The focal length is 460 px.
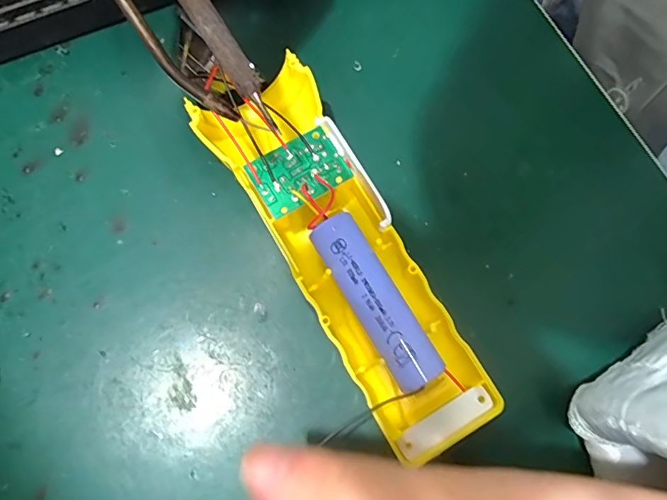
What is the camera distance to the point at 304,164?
0.177 metres

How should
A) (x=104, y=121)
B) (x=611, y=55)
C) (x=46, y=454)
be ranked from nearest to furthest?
(x=46, y=454) → (x=104, y=121) → (x=611, y=55)

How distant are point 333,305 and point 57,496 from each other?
123 millimetres

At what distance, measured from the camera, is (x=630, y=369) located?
14.7 centimetres

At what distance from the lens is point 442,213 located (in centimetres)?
19.9

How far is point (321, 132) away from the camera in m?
0.181

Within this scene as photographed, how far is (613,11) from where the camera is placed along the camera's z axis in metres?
0.226

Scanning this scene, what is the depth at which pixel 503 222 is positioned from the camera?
0.198 m

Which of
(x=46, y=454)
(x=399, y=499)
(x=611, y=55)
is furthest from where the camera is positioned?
(x=611, y=55)

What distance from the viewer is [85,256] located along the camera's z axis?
0.636ft

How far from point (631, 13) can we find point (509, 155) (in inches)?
3.84

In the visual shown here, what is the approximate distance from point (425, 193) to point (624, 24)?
138mm

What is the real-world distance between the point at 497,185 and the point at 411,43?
0.275ft

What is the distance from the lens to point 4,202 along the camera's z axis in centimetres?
20.1

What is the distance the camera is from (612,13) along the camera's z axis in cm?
22.7

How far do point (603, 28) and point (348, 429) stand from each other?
0.235m

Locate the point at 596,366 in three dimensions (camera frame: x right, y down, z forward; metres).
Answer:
(0.104, 0.046, 0.182)

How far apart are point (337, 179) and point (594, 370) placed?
0.126 m

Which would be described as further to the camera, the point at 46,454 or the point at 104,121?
the point at 104,121

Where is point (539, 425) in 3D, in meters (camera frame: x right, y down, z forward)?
(0.079, 0.067, 0.176)

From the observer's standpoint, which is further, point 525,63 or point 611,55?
point 611,55

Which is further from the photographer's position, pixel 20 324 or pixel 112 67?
pixel 112 67

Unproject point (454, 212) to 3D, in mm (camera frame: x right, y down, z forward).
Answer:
(53, -16, 200)
